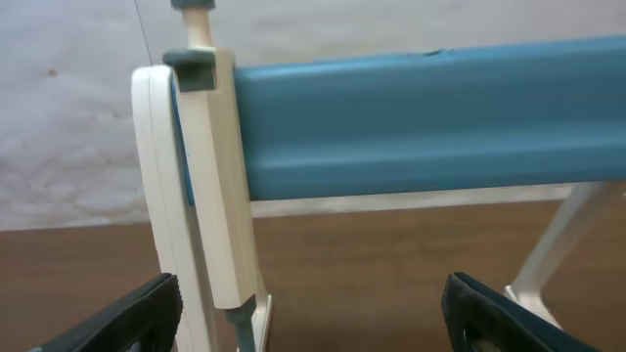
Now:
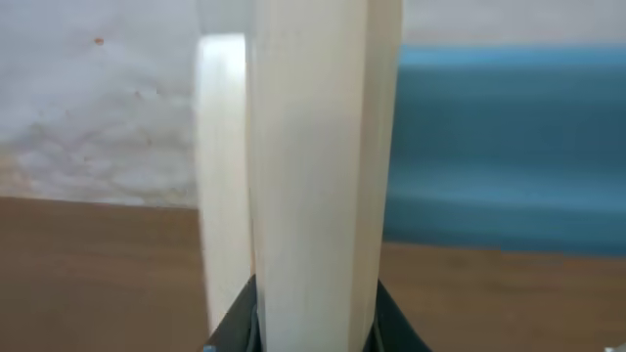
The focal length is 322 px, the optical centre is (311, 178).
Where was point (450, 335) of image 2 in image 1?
[390, 298]
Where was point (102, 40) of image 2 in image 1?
[55, 72]
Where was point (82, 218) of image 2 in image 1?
[47, 243]
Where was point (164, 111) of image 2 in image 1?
[121, 132]
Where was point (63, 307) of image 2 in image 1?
[34, 325]
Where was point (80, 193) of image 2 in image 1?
[43, 219]
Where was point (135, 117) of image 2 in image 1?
[93, 141]
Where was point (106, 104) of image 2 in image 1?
[62, 130]
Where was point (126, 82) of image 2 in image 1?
[81, 108]
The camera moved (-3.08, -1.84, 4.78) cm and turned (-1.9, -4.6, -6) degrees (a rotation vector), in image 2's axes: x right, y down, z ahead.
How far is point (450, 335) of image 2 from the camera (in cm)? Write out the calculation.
Match in image 1: (390, 298)
Lens distortion: small
Without the rotation = (390, 298) rotated by (1.9, 4.6, 6) degrees = (404, 297)
Parallax in x = 404 − 450 = -46 px
Pixels from centre = 404 − 311 = 93 px
Depth = (focal length × move right − pixels from centre × move ahead) ÷ parallax = (322 × (-3.08) − 93 × 4.78) ÷ (-46) = (-991.76 − 444.54) ÷ (-46) = -1436.3 ÷ (-46) = 31.2 cm
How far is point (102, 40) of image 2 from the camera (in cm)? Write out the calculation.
Match in image 1: (55, 72)
Lens distortion: small
Without the rotation = (55, 72) rotated by (1.9, 4.6, 6) degrees = (104, 43)
Parallax in y = 43 − 40 = 3 px, too small to triangulate
Depth ≈ 40.7 cm
